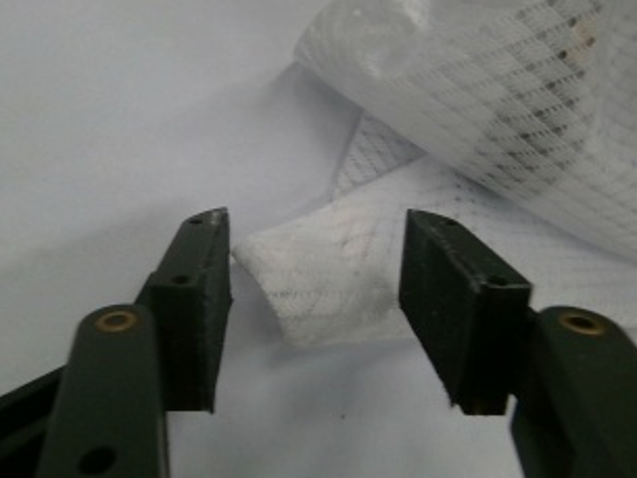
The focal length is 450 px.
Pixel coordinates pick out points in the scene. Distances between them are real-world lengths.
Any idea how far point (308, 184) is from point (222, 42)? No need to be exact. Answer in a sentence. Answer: In the real scene, point (308, 184) and point (222, 42) are separated by 5 centimeters, point to point.
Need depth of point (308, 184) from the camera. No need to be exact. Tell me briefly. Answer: The distance between the lens and point (308, 184) is 13 centimeters.
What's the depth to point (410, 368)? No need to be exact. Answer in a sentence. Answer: From the look of it, point (410, 368) is 13 centimeters from the camera.
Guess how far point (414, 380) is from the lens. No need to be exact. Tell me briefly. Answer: The camera sees point (414, 380) at a depth of 13 centimeters.
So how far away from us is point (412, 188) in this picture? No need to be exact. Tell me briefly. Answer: Point (412, 188) lies at roughly 14 centimeters from the camera.
